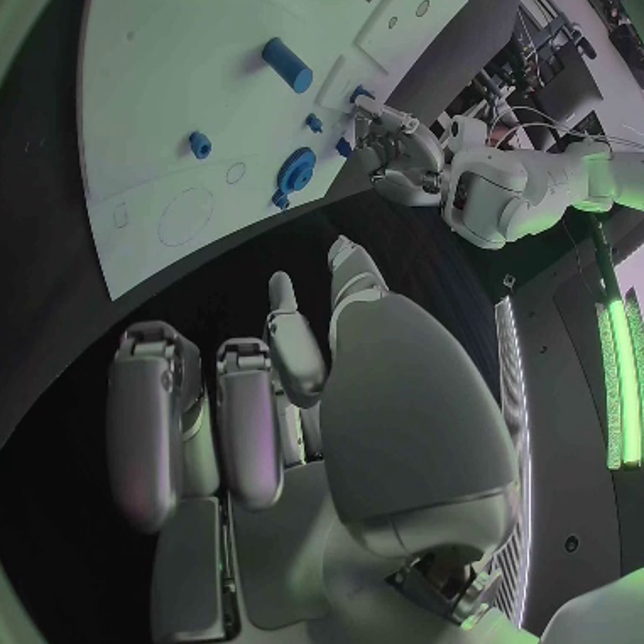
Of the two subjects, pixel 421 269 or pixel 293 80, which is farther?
pixel 421 269

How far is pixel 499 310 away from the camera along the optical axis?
81.46 inches

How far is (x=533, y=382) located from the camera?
3.949ft

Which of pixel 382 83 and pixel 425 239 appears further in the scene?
pixel 425 239

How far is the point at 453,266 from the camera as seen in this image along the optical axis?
179.3 cm

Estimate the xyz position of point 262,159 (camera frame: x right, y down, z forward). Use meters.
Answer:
(-0.067, -0.142, 0.223)

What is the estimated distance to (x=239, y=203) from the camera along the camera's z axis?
0.251 metres

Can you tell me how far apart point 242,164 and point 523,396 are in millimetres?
1932

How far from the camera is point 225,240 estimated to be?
29.0 cm

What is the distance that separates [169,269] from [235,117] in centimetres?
16.3

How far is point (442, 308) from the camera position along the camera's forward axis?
4.300ft

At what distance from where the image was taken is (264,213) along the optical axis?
0.315 metres

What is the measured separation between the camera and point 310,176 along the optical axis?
29.2 centimetres

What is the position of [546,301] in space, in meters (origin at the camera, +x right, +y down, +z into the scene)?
(2.177, -0.170, 1.526)

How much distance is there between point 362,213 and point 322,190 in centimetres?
86.0

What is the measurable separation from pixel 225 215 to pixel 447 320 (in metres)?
1.368

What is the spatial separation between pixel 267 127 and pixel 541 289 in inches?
109.91

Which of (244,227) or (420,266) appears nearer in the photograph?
(244,227)

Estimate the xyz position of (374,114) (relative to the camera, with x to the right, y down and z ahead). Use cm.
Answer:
(5.7, -19.5, 21.9)

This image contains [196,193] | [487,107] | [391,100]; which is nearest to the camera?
[196,193]

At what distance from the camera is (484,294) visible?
210.9 cm

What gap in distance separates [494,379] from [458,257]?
1044 mm

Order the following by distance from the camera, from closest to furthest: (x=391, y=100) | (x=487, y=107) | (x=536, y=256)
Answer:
(x=391, y=100) → (x=487, y=107) → (x=536, y=256)
